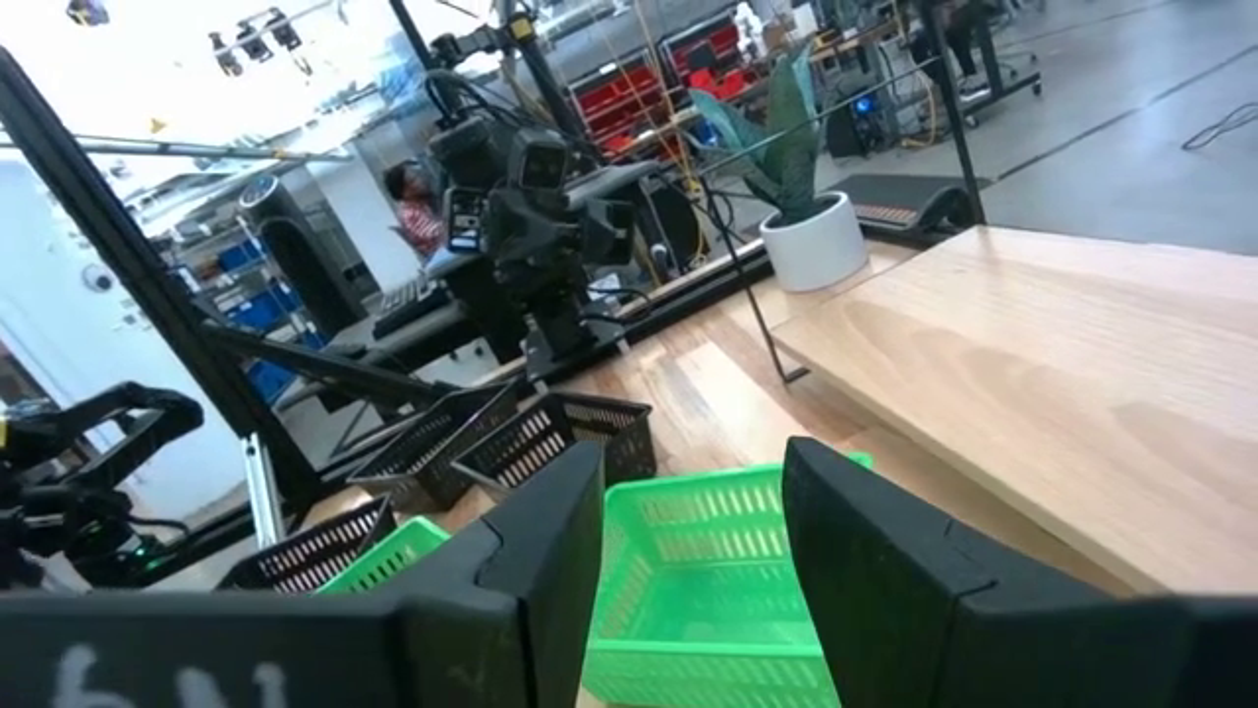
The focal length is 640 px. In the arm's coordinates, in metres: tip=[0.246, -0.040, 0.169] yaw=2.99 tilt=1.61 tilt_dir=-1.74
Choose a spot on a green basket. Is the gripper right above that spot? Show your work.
Green basket: at (708, 571)
Where the gripper would land: below the picture
Gap right in the picture ≈ -0.045 m
Gap up in the picture ≈ 0.203 m
Picture right, in the arm's axes = (cos(yaw), sin(yaw)) = (cos(2.99), sin(2.99)) = (-0.989, 0.151)
Picture up, in the arm's axes = (-sin(yaw), cos(yaw)) = (-0.151, -0.989)
Move = gap right × picture right + gap up × picture up = -0.045 × (-0.989, 0.151) + 0.203 × (-0.151, -0.989) = (0.014, -0.208) m
Target = tip + move = (0.246, -0.040) + (0.014, -0.208) = (0.260, -0.248) m
Length of the move = √(0.014² + (-0.208)²) = 0.208 m
Lined up (within 0.02 m)? 0.208 ≥ 0.02, so no
